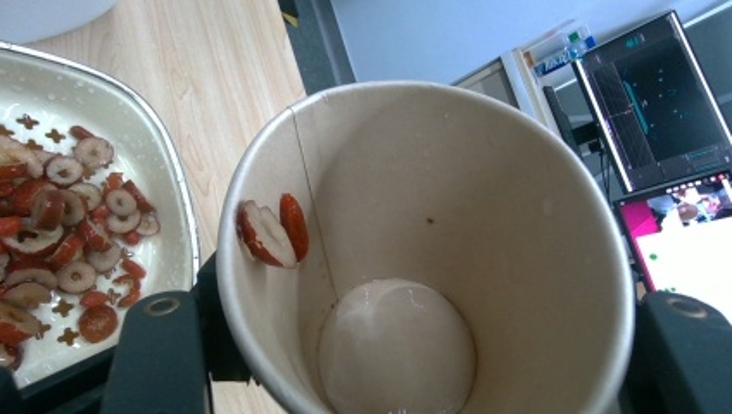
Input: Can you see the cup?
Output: yep
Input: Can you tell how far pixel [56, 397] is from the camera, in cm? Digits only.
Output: 6.1
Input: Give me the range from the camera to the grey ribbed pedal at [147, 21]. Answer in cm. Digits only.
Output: not in view
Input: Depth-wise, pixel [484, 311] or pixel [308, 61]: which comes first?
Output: pixel [484, 311]
